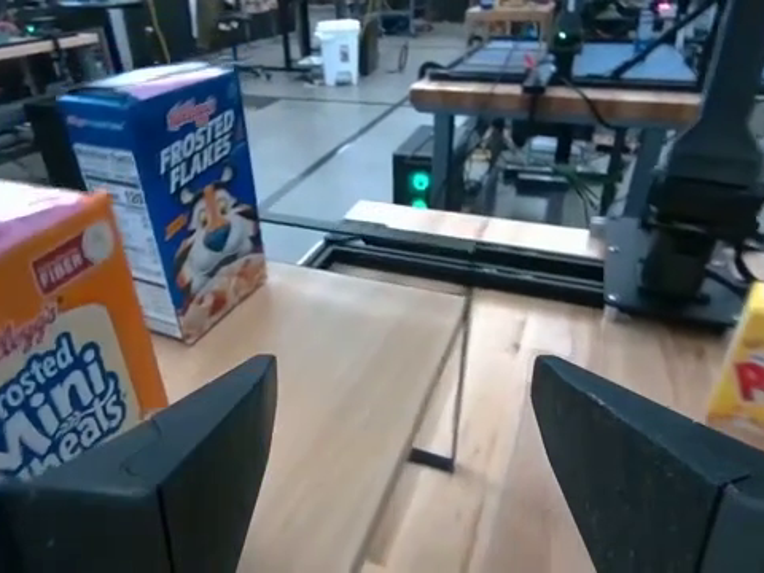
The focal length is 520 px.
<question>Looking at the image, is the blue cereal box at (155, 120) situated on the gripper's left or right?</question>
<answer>Left, that's it.</answer>
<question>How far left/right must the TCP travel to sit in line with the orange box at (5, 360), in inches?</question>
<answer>Looks like 3 in to the left.</answer>
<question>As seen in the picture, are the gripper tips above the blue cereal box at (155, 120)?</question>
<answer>No.</answer>
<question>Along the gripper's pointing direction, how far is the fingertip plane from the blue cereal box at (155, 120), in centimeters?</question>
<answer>Roughly 13 cm.</answer>
